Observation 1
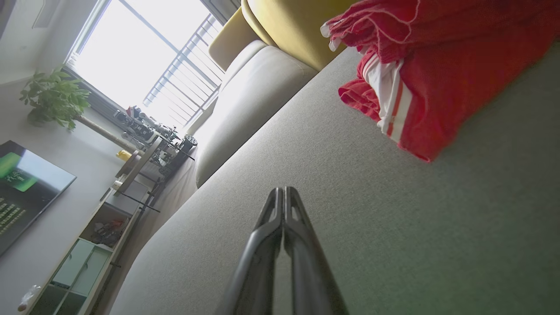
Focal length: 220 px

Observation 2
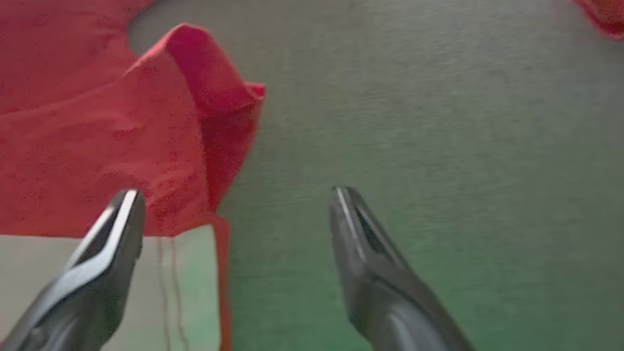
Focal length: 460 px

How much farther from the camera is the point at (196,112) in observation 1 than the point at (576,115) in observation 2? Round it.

303 cm

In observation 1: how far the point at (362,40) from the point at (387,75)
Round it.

about 5 cm

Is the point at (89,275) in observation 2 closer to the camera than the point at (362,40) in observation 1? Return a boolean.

true

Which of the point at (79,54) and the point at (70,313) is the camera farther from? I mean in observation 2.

the point at (79,54)

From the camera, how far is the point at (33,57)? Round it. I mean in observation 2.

about 17 cm

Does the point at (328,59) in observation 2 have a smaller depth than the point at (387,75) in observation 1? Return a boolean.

true

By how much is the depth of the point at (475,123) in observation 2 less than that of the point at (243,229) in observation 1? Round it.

12 cm

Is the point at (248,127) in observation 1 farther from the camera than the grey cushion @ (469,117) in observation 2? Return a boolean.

true

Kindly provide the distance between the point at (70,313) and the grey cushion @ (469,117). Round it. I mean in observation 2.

about 12 cm

